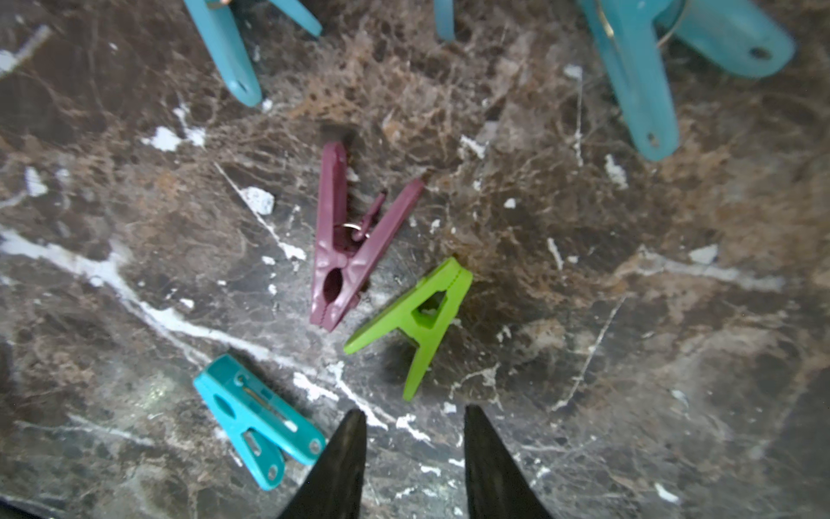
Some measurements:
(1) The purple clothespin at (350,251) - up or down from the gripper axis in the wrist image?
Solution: Up
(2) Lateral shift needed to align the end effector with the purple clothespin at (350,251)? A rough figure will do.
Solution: Left 2 centimeters
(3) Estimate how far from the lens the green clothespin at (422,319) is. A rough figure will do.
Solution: 10 centimeters
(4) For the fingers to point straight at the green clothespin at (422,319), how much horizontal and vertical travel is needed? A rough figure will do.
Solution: Right 0 centimeters / up 3 centimeters
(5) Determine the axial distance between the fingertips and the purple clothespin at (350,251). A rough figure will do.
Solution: 2 centimeters
